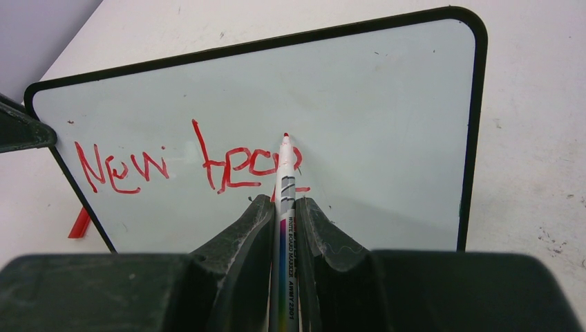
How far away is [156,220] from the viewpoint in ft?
0.805

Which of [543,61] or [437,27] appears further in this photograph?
[543,61]

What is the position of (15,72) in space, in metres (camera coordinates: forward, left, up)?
(0.493, 0.457, 0.155)

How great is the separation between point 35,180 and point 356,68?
486mm

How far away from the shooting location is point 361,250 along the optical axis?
80mm

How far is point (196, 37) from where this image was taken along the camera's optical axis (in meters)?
0.469

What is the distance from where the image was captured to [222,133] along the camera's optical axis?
202mm

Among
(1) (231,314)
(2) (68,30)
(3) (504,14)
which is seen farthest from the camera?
(2) (68,30)

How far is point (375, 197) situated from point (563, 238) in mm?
187

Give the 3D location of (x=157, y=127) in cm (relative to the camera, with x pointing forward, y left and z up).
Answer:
(20.6, 9.1, 2.6)

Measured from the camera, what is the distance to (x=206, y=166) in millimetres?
215

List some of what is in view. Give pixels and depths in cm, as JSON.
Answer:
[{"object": "red writing", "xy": [229, 169], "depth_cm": 21.4}, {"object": "marker", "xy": [285, 176], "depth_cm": 15.5}]

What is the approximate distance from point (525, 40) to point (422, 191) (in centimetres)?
27.4

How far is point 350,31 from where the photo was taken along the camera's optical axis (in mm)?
164

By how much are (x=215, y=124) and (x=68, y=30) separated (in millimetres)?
543

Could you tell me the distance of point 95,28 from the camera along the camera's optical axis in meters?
0.542

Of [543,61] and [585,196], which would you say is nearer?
[585,196]

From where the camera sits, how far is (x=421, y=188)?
203 millimetres
